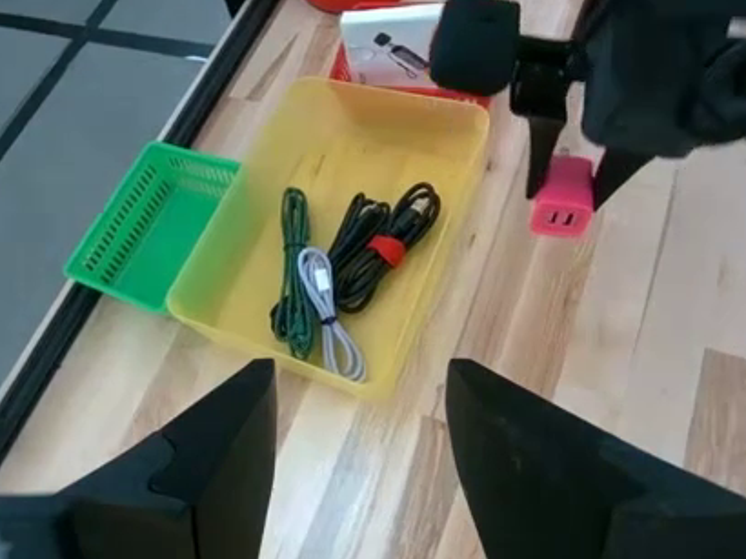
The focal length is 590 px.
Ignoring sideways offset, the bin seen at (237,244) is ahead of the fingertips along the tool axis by 41.1 cm.
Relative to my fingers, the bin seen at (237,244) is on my left.
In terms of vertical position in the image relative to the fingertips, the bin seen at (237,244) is further up.
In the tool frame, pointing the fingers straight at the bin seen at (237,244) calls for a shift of 7.7 cm left and 9.1 cm down.
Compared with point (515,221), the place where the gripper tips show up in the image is lower.
